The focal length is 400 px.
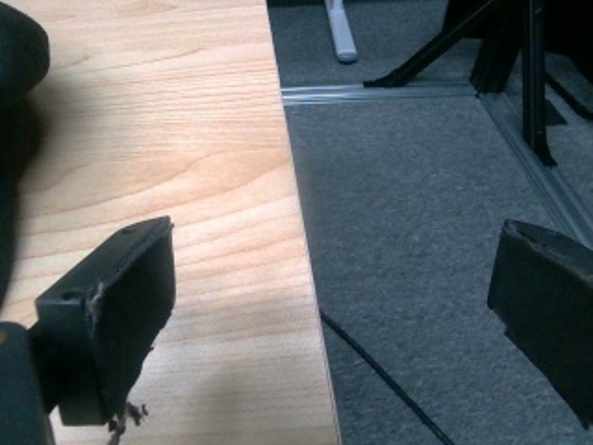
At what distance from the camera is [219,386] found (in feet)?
0.368

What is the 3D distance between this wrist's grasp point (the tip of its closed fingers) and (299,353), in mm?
33

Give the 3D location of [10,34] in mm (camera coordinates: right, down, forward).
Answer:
(-100, -66, 139)

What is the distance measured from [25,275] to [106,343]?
0.309 ft

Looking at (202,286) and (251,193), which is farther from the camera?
(251,193)

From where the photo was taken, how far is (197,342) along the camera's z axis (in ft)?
0.396

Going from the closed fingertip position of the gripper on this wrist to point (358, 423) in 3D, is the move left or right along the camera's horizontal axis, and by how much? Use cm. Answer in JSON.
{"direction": "right", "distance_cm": 9.7}

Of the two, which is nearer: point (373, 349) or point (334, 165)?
point (373, 349)

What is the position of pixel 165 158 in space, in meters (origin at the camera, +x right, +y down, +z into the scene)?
(-0.057, -0.028, 0.175)

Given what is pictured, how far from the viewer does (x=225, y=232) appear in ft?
0.487

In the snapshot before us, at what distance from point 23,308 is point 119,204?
4.9cm

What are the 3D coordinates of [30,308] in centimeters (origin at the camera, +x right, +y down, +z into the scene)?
(-8.5, 2.8, 12.8)

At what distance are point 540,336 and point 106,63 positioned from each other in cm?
24.2

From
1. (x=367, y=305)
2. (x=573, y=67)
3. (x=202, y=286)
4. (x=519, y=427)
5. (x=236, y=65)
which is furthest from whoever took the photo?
(x=573, y=67)

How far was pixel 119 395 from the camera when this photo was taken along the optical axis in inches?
2.73

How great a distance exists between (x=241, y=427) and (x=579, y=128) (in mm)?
1381

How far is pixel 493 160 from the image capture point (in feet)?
3.528

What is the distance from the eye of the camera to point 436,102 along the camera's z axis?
49.05 inches

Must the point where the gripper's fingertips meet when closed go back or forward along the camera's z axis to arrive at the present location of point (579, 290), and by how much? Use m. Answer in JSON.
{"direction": "back", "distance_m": 0.043}

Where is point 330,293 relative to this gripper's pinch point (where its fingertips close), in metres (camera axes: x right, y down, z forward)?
(0.062, 0.139, 0.709)

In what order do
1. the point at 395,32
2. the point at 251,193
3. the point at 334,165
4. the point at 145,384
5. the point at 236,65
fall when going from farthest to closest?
the point at 395,32
the point at 334,165
the point at 236,65
the point at 251,193
the point at 145,384

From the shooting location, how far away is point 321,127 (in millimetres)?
1174

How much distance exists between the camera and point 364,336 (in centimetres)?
76.3

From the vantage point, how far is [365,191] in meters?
1.003

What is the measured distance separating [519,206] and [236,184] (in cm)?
98.3

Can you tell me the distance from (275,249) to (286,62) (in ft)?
4.528
